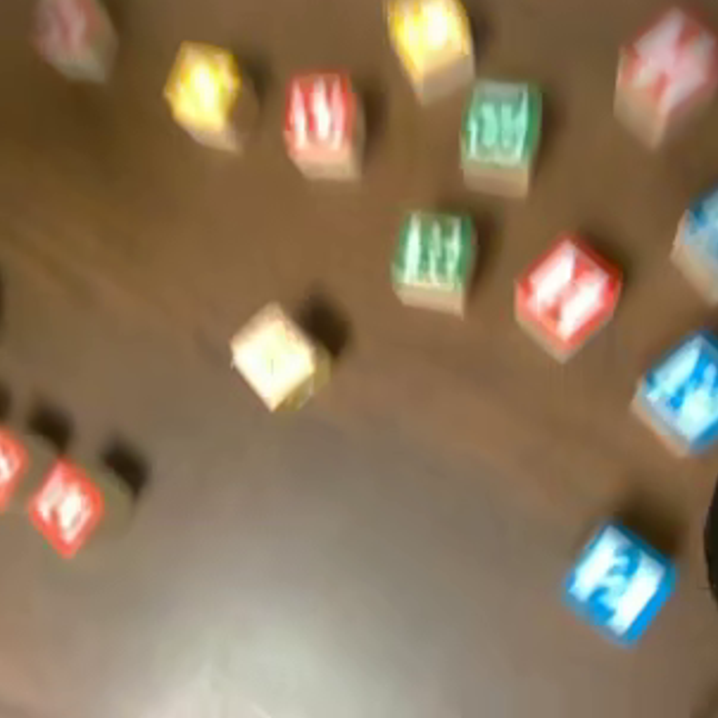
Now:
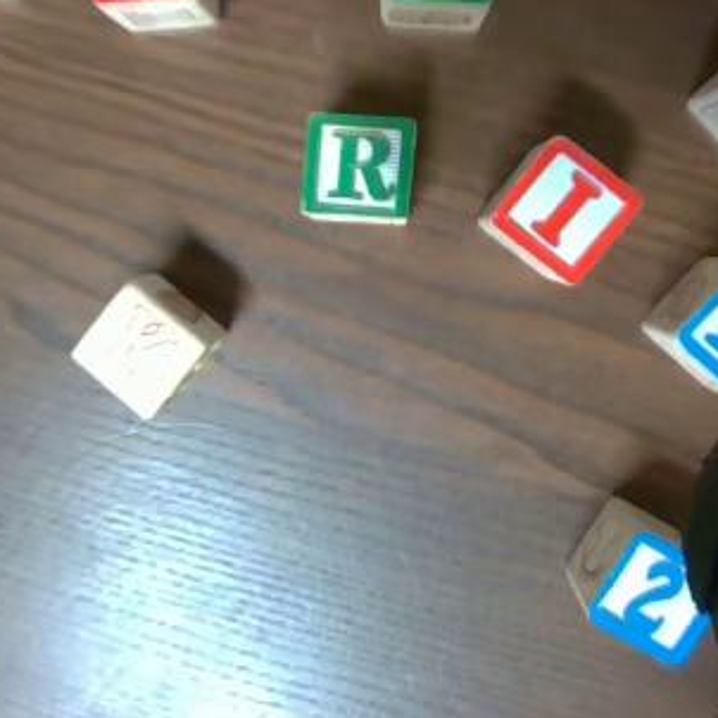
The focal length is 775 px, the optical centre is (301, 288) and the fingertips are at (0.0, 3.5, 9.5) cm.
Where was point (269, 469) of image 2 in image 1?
[353, 464]
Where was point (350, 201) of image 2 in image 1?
[423, 276]
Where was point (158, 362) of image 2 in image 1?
[289, 364]
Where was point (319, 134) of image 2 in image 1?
[409, 219]
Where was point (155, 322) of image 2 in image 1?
[288, 338]
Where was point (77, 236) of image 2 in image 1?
[244, 291]
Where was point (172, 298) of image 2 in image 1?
[301, 330]
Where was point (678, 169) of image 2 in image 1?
[661, 291]
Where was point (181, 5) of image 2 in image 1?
[339, 162]
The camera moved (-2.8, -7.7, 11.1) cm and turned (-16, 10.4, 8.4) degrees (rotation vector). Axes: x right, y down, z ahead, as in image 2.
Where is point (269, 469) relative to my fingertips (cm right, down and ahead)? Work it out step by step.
In image 1: (353, 464)
Lens distortion: small
With the camera's turn undone = (353, 464) rotated by (16, -10.4, -8.4) degrees = (221, 246)
Disparity in y = 246 - 469 = -223 px
Pixels from centre = 246 - 288 = -42 px
Depth = (focal length · move down - pixels from centre · move ahead) / disparity = (775 · (-7.7) - (-42) · 11.1) / (-223) = (-5967.5 - (-466.2)) / (-223) = -5501.3 / (-223) = 24.7 cm
Right of the camera = (x - centre x) · depth / focal length = (269 - 301) · 24.7 / 775 = -1.0 cm
Down from the camera = (y - centre y) · depth / focal length = (469 - 288) · 24.7 / 775 = 5.8 cm
From the fingertips = (right, down, depth) - fingertips = (-1.0, 5.8, 24.7) - (0.0, 3.5, 9.5) = (-1.0, 2.3, 15.2) cm
Would closing now pinch that exact spot? no
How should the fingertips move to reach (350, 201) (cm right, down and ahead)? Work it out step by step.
In image 1: (423, 276)
Lens distortion: small
With the camera's turn undone = (423, 276) rotated by (16, -10.4, -8.4) degrees = (264, 46)
Disparity in y = 46 - 201 = -155 px
Pixels from centre = 46 - 288 = -242 px
Depth = (focal length · move down - pixels from centre · move ahead) / disparity = (775 · (-7.7) - (-242) · 11.1) / (-155) = (-5967.5 - (-2686.2)) / (-155) = -3281.3 / (-155) = 21.2 cm
Right of the camera = (x - centre x) · depth / focal length = (350 - 301) · 21.2 / 775 = 1.3 cm
Down from the camera = (y - centre y) · depth / focal length = (201 - 288) · 21.2 / 775 = -2.4 cm
From the fingertips = (right, down, depth) - fingertips = (1.3, -2.4, 21.2) - (0.0, 3.5, 9.5) = (1.3, -5.9, 11.7) cm
Would closing now pinch that exact spot? no
